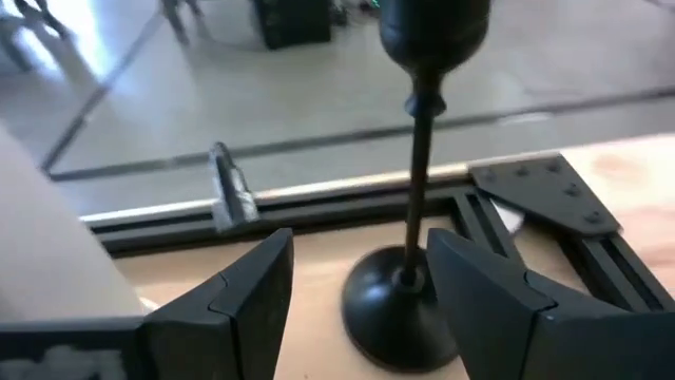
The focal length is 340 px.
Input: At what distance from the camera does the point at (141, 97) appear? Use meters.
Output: Around 2.093 meters.
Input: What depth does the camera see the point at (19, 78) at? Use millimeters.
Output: Looks like 2411 millimeters.
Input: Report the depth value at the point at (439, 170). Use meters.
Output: The depth is 0.228 meters.
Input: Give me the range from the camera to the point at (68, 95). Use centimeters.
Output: Somewhere near 219.9 centimeters.
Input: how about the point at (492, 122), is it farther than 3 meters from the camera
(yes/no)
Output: No.
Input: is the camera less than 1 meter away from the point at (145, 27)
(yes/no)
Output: No.
